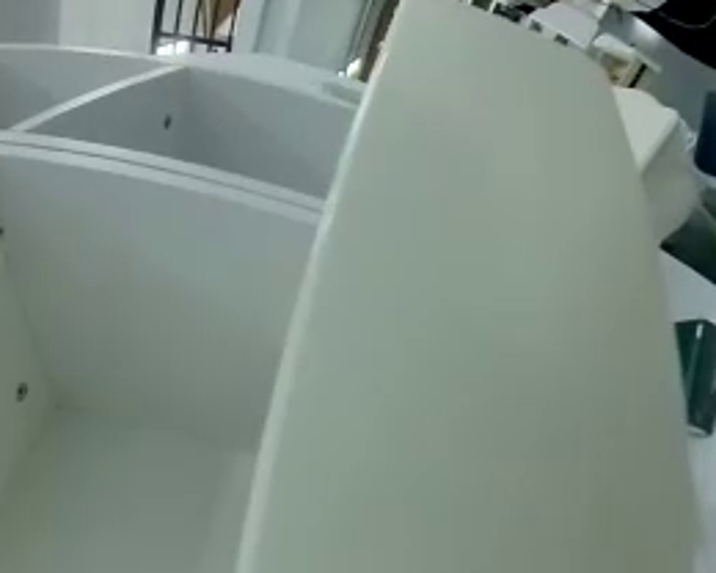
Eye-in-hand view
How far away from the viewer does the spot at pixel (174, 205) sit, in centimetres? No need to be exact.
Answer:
The spot at pixel (174, 205) sits about 24 cm away.
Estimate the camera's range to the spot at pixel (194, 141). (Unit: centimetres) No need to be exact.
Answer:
Its depth is about 52 cm.
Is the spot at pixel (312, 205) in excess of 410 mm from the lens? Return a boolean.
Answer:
false
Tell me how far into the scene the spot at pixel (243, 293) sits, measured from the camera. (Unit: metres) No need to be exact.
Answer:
Around 0.27 m.
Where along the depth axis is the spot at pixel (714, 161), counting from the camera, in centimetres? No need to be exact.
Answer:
Around 81 cm.
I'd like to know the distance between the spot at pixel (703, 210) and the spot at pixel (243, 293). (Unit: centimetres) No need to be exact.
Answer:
That's roughly 170 cm.
